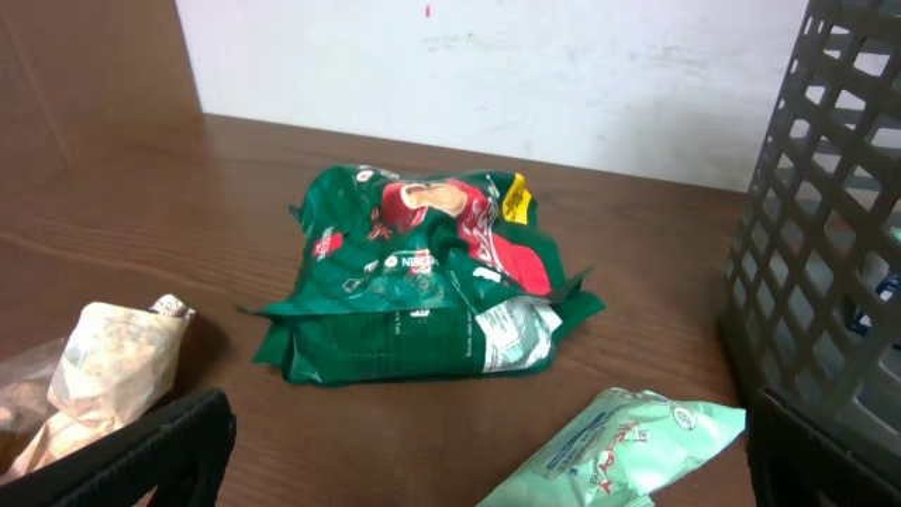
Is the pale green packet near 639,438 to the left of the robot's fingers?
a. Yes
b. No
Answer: b. No
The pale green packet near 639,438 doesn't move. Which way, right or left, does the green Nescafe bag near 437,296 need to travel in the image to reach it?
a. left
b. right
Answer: b. right
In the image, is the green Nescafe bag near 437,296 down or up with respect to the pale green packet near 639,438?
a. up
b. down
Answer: a. up
